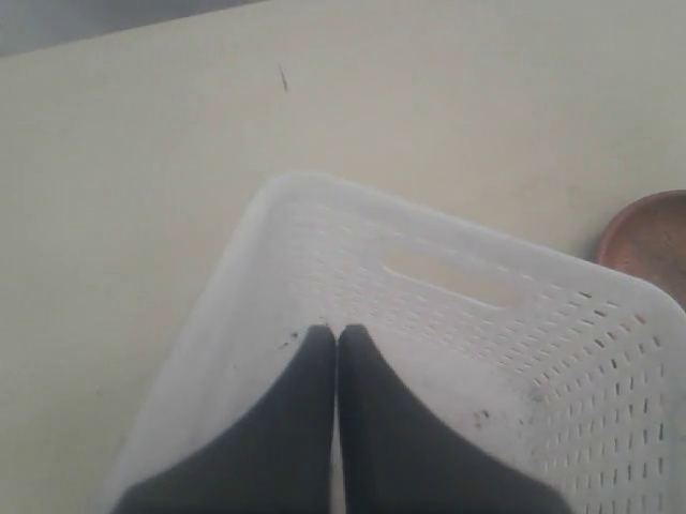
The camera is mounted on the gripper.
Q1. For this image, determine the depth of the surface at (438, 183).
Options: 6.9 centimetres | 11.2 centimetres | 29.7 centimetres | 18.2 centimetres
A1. 29.7 centimetres

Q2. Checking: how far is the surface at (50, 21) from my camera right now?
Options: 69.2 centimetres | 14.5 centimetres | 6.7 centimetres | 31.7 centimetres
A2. 31.7 centimetres

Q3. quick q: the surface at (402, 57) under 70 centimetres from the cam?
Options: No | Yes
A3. Yes

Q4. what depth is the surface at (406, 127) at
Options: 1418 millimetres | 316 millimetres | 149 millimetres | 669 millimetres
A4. 316 millimetres

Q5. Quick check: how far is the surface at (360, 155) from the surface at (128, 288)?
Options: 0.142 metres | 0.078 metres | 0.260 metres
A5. 0.142 metres

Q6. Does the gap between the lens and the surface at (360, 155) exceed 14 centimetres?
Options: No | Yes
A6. Yes

